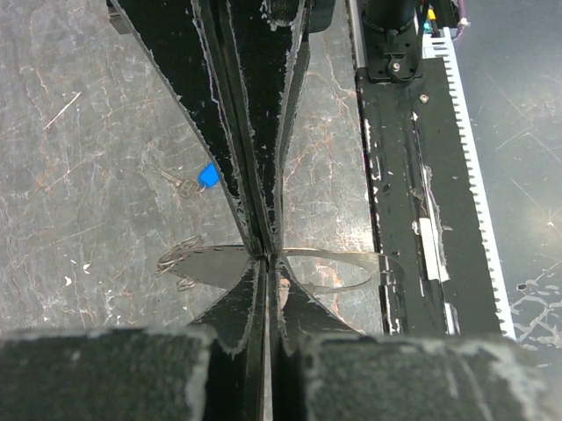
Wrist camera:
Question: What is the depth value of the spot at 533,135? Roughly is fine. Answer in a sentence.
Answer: The spot at 533,135 has a depth from the camera of 46 centimetres.

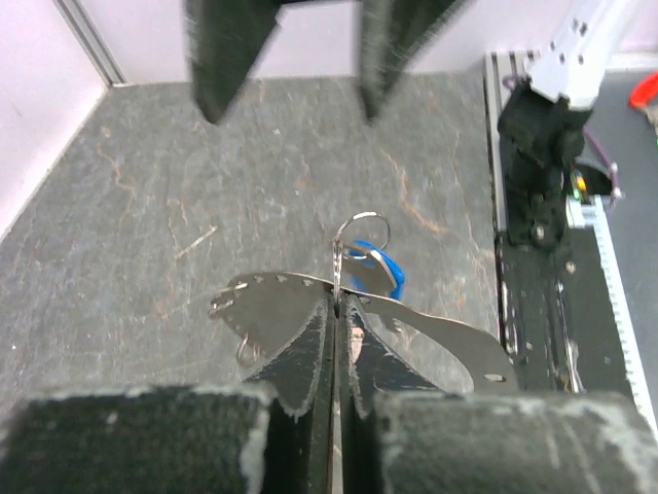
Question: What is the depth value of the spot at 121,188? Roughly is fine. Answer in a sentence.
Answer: The spot at 121,188 has a depth from the camera of 70 centimetres.

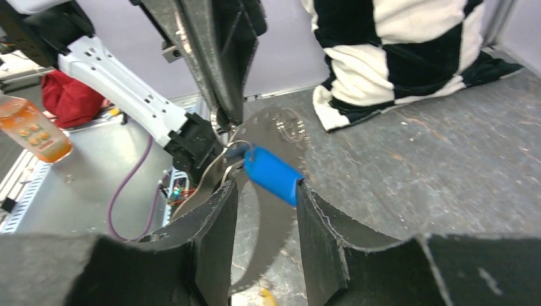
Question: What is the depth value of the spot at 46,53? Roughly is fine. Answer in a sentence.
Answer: The spot at 46,53 has a depth from the camera of 38 centimetres.

